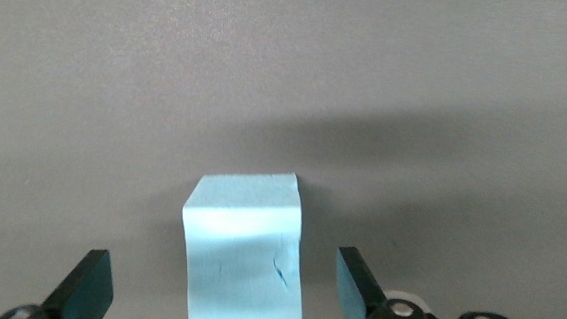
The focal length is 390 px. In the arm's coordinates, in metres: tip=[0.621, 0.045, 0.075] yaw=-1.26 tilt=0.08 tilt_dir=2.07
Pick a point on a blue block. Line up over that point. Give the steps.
Blue block: pixel (241, 218)
Going straight down, the gripper lands at: (230, 258)
Gap right in the picture ~ 0.005 m
Gap up in the picture ~ 0.019 m
Picture right, in the arm's axes = (cos(yaw), sin(yaw)) = (cos(-1.26), sin(-1.26)) = (0.306, -0.952)
Picture up, in the arm's axes = (-sin(yaw), cos(yaw)) = (0.952, 0.306)
Move = gap right * picture right + gap up * picture up = 0.005 * (0.306, -0.952) + 0.019 * (0.952, 0.306) = (0.020, 0.001) m
Target = tip + move = (0.621, 0.045) + (0.020, 0.001) = (0.641, 0.046) m
Length of the move = sqrt(0.020**2 + 0.001**2) = 0.02002 m
Already lined up (within 0.02 m)? 0.02002 >= 0.02, so no
